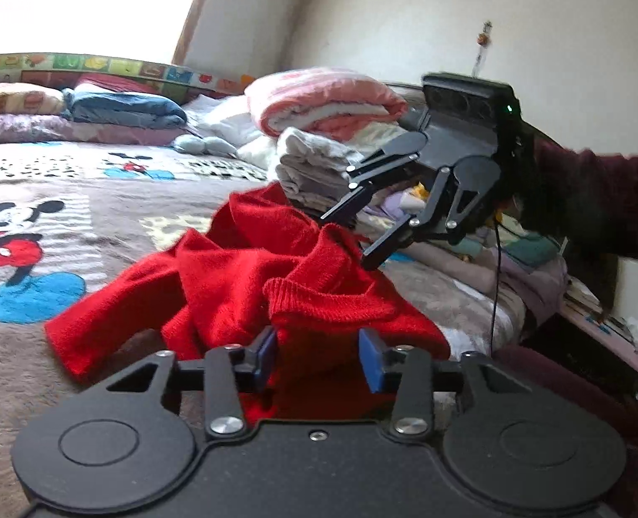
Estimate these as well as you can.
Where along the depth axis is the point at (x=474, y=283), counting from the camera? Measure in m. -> Its depth is about 0.546 m.
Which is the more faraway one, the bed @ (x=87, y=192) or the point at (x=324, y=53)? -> The point at (x=324, y=53) is farther.
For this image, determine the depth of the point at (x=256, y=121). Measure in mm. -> The point at (x=256, y=121) sits about 1061 mm away.
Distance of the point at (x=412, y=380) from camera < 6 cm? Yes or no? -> No
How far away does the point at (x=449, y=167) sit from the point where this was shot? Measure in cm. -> Estimated at 22.8 cm.
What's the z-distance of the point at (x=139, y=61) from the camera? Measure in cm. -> I'd say 121.0 cm.
